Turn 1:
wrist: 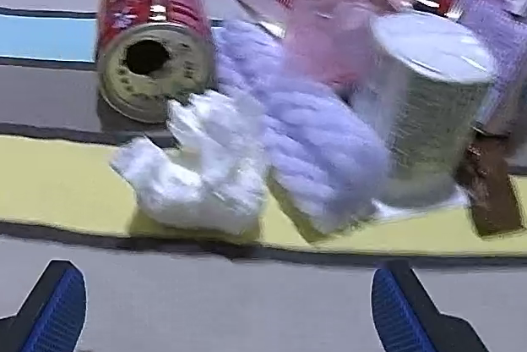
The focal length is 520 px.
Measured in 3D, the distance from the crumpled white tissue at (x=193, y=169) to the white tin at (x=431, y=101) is 83mm.
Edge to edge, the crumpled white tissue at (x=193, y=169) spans 46mm.
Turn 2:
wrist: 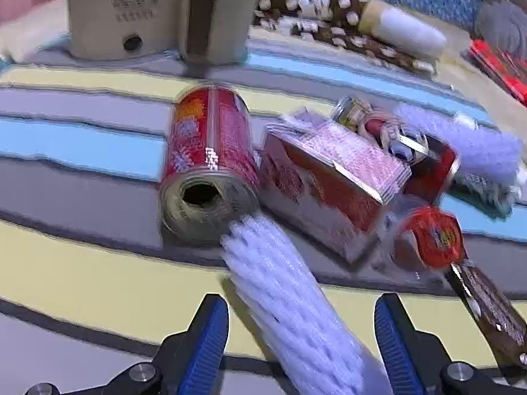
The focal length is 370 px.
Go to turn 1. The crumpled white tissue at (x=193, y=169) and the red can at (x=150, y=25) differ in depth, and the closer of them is the crumpled white tissue.
